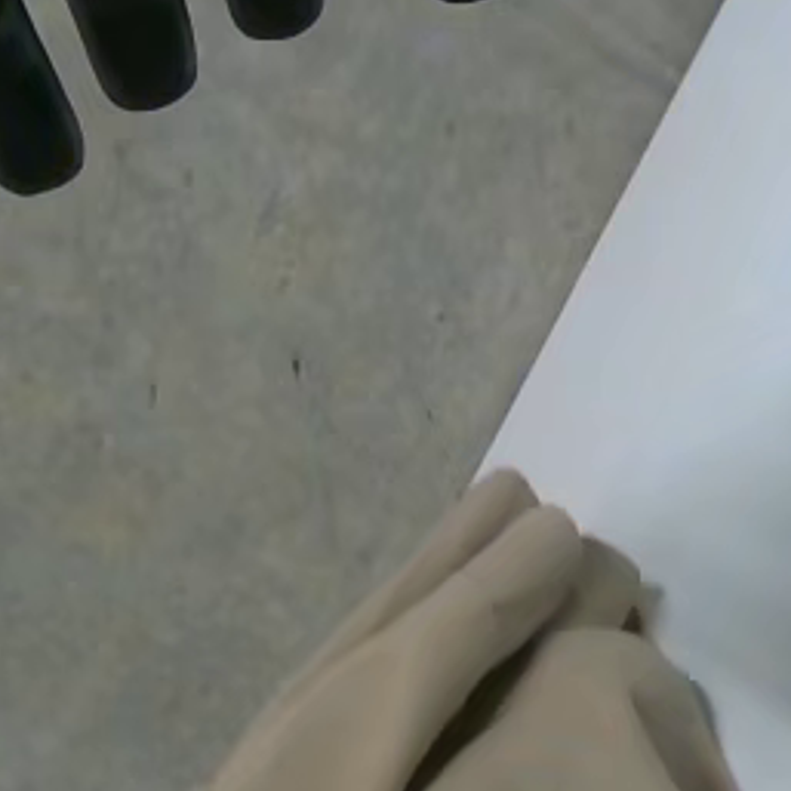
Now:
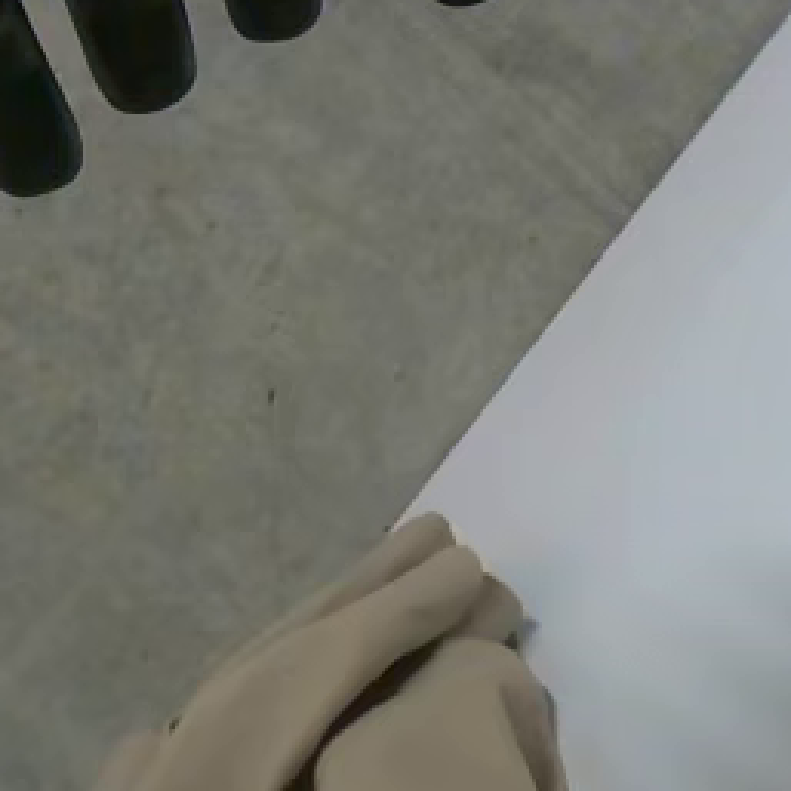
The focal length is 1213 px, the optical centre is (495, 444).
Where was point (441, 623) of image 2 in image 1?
[536, 614]
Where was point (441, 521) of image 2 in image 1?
[515, 478]
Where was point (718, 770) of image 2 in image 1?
out of view
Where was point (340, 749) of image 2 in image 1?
out of view
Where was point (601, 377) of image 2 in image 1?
[685, 266]
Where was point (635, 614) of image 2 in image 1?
out of view
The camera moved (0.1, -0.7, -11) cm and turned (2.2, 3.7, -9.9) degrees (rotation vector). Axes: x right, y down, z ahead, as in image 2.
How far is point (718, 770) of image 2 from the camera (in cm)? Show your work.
In image 1: out of view, so can't triangulate
Depth ~ 31.3 cm
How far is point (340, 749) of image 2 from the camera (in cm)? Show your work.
In image 1: out of view, so can't triangulate
Depth ~ 34.8 cm
